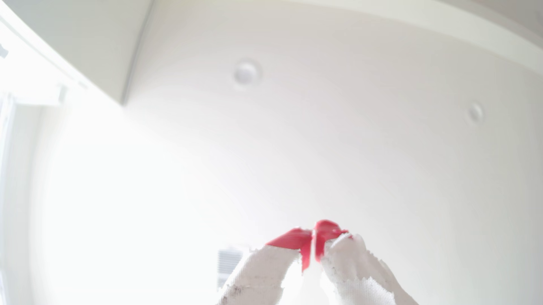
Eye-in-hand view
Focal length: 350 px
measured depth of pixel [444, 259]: 90.0 centimeters
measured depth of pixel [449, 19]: 89.4 centimeters
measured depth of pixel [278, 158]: 89.0 centimeters
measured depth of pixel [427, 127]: 92.0 centimeters
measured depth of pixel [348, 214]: 89.3 centimeters
